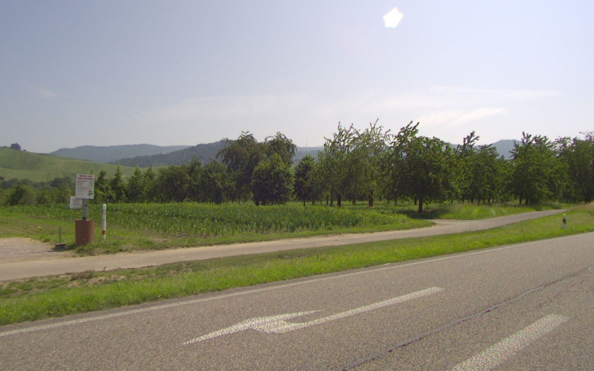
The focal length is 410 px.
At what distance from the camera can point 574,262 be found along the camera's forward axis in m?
10.5

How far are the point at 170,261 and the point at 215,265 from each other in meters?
1.98

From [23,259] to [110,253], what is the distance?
2431 millimetres

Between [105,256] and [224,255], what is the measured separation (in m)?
3.77

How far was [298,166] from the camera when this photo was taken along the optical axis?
5662 centimetres

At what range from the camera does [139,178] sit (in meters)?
73.0

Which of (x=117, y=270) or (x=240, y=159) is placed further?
(x=240, y=159)

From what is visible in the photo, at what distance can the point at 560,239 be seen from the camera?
657 inches

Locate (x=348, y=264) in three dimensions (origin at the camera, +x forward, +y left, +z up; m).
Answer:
(9.16, -1.12, -1.67)

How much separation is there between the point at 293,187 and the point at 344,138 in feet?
50.2

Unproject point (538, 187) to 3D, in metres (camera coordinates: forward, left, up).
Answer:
(49.96, -27.50, -0.26)

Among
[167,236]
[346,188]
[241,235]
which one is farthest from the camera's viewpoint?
[346,188]

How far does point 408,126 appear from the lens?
129ft

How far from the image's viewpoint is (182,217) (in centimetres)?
2436

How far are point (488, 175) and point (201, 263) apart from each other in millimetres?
57038

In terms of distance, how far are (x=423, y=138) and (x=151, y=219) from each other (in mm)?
25361

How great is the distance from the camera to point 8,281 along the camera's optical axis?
8206 millimetres

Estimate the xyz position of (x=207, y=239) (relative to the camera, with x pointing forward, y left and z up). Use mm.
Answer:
(16036, 3555, -2048)

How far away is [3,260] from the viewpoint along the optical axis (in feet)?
36.0

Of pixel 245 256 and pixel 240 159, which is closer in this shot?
pixel 245 256

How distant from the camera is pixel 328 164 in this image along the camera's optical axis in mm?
42824

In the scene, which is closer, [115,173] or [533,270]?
[533,270]

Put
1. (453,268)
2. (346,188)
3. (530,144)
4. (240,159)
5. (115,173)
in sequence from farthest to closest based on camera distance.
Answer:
(115,173), (240,159), (530,144), (346,188), (453,268)
